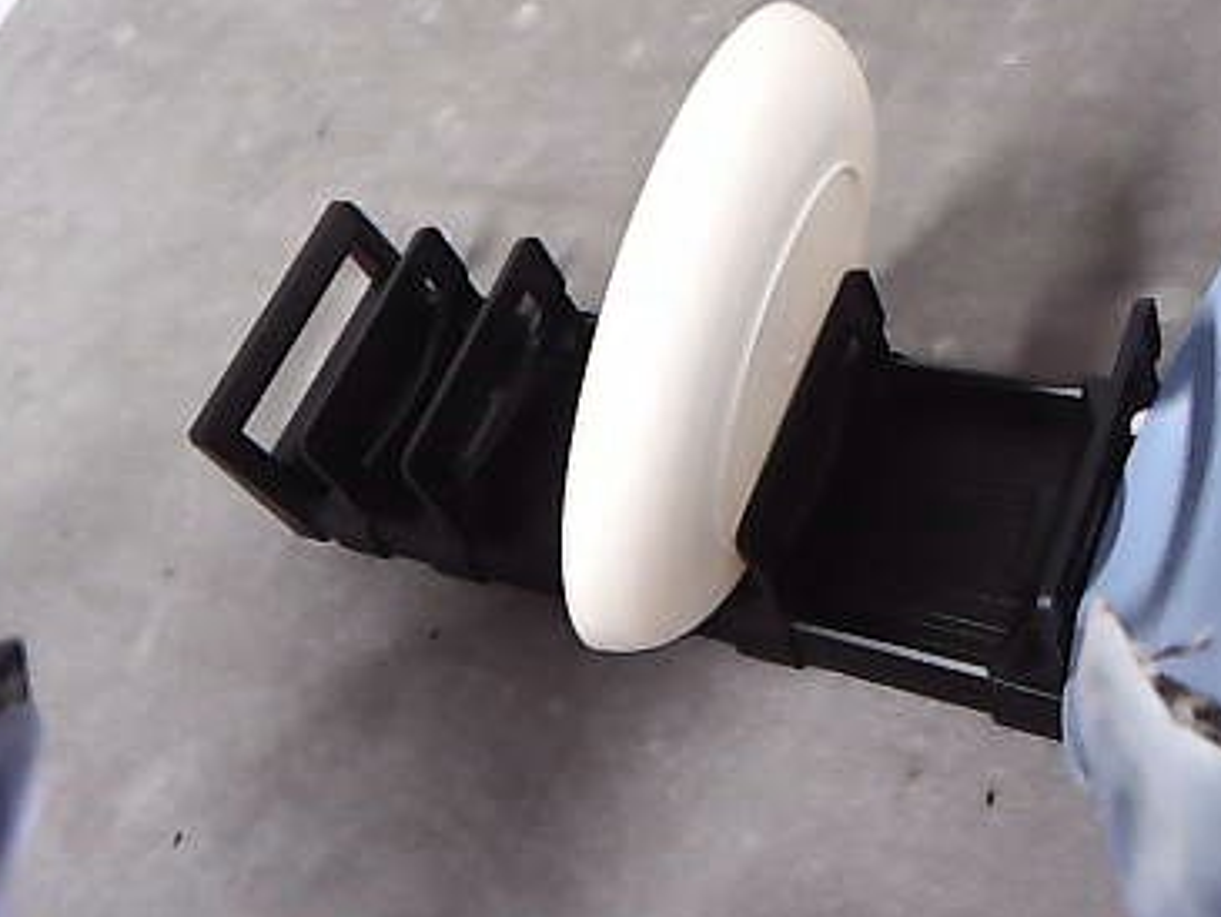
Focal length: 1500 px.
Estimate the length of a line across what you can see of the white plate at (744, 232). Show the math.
True size ~ 18.4 cm
Edge pixels: (588, 640), (832, 28)
Size in the image = sqrt((832 - 588)**2 + (640 - 28)**2) = 659 px
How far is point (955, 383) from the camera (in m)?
0.518
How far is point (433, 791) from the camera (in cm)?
53.2
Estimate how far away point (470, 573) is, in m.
0.573
